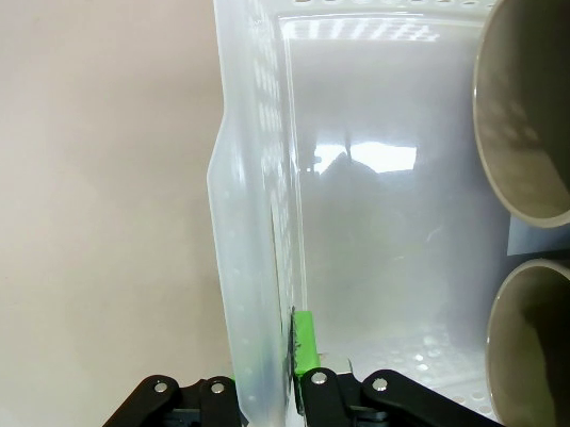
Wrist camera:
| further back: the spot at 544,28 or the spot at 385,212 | The spot at 385,212 |
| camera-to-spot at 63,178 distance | 183 millimeters |
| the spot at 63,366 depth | 217 millimeters |
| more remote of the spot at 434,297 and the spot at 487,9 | The spot at 434,297 |
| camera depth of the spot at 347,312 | 185 millimeters |
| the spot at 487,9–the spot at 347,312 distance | 157 millimeters |
